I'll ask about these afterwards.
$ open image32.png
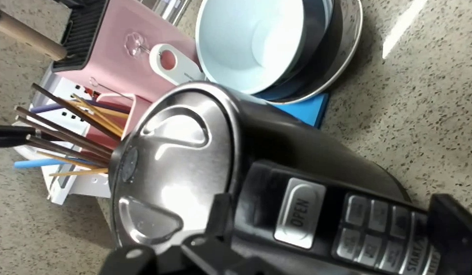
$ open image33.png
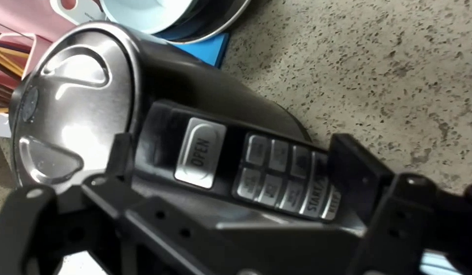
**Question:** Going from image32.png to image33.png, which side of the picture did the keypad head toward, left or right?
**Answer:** Left

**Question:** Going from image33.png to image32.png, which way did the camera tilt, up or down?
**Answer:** Up

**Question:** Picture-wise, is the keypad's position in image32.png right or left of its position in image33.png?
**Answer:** Right

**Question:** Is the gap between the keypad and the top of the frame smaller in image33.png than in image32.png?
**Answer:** Yes

